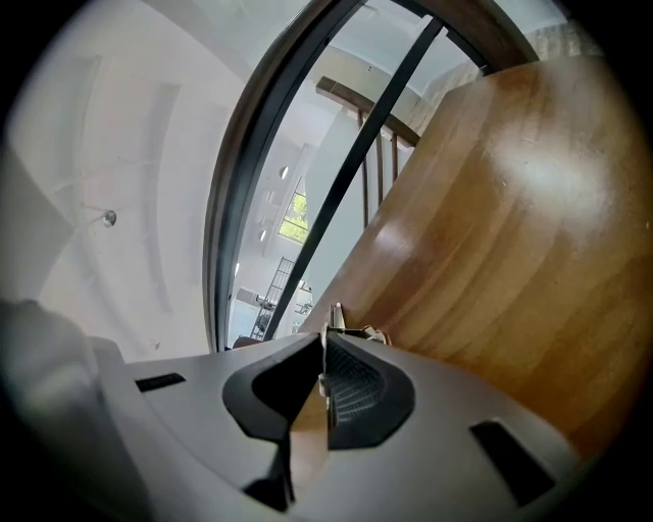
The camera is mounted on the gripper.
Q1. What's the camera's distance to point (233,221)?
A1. 0.295 meters from the camera.

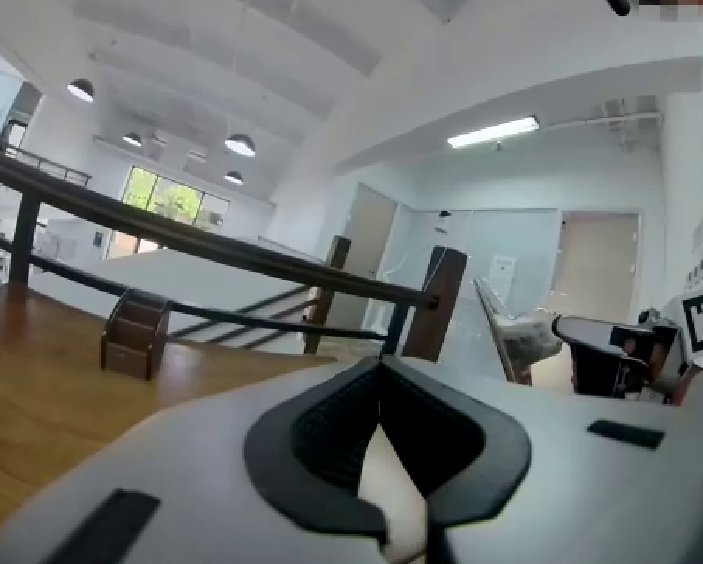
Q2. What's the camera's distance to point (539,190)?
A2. 2.261 meters from the camera.

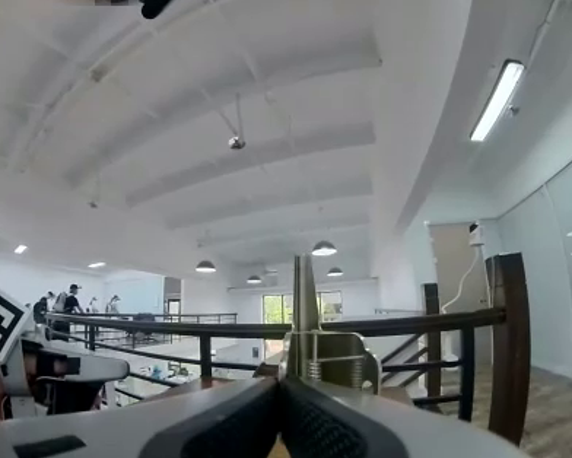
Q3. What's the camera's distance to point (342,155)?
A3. 3.873 meters from the camera.

